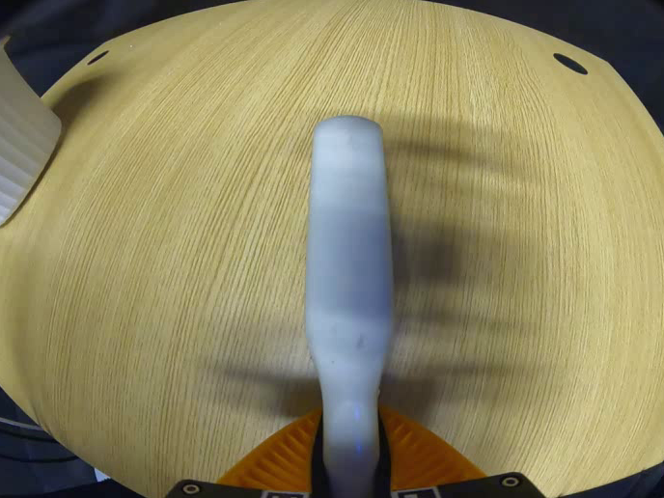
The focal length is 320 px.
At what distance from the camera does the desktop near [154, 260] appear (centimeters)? 17.4
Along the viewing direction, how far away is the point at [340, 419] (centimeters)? 9.2
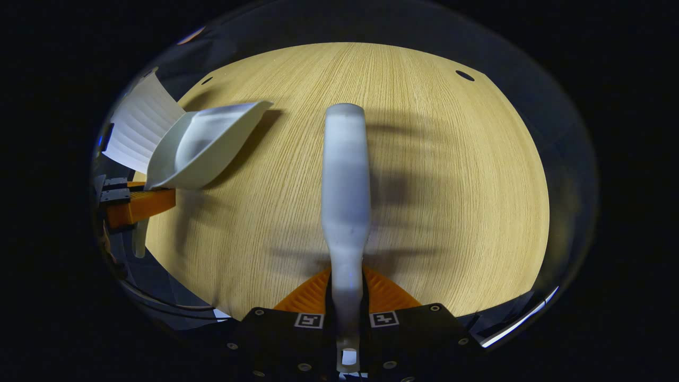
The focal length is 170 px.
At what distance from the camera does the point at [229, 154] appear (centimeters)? 15.1
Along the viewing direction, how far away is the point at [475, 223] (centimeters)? 13.7
